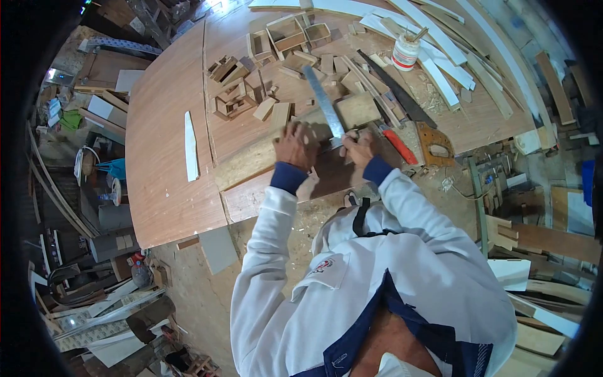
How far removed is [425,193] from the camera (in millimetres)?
1200

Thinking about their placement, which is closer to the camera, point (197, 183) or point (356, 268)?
point (356, 268)

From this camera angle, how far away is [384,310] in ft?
0.59

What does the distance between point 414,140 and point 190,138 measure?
813 millimetres

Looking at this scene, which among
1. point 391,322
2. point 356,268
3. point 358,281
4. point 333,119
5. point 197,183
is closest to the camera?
point 391,322

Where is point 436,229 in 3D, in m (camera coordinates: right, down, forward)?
(0.238, 0.065, 0.312)

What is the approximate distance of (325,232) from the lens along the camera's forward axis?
0.49 m

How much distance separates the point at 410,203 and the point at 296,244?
1127 mm

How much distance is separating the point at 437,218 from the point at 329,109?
14.01 inches

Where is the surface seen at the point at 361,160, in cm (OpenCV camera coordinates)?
(10.5, -7.4, 39.7)

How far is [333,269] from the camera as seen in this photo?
0.29 meters

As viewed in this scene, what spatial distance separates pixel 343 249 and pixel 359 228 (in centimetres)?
6.3

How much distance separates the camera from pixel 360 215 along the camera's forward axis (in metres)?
0.45

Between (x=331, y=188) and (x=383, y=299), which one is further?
(x=331, y=188)

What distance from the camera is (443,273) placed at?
20.0cm

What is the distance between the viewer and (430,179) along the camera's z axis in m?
1.19

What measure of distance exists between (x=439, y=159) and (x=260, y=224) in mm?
514

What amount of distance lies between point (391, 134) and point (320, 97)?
0.730 ft

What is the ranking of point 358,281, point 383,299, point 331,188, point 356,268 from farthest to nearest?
point 331,188
point 356,268
point 358,281
point 383,299

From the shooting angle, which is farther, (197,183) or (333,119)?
(197,183)

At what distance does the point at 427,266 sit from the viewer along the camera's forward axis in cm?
22.2

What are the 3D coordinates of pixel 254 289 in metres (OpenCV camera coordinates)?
(-0.102, 0.167, 0.301)

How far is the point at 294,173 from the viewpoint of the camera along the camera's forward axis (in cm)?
41.2
